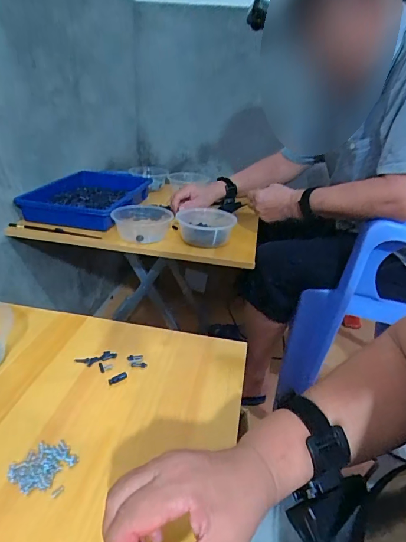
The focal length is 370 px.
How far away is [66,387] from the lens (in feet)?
1.420

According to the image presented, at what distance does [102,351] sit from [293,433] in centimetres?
28.6

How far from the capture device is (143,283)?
3.302 feet

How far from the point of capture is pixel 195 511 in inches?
9.25

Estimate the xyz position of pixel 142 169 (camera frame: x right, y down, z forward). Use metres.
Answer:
(-0.184, -0.307, 1.116)

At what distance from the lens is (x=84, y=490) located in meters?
0.333

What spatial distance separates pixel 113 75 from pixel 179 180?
0.334 metres

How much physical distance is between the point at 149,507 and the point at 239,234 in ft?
2.325

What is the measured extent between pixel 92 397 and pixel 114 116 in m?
0.983

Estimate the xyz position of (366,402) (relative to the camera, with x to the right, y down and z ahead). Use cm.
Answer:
(13.5, 10.9, 30.3)

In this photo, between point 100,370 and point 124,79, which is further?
point 124,79

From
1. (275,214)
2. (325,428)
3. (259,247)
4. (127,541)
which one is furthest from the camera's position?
(259,247)

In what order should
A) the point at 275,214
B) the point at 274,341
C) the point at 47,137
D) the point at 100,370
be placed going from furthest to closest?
the point at 274,341
the point at 47,137
the point at 275,214
the point at 100,370

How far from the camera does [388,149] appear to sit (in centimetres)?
66.5

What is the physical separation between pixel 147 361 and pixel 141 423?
0.319ft

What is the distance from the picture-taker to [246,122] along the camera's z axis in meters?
1.327

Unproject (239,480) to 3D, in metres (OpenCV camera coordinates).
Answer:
(0.025, 0.145, 0.254)

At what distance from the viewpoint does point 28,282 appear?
2.877 feet

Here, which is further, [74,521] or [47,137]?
[47,137]

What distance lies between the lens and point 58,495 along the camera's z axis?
32.5cm

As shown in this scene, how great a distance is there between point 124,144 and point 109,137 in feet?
0.362

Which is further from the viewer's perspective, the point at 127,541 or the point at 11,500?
the point at 11,500

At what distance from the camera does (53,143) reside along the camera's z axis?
0.989 m
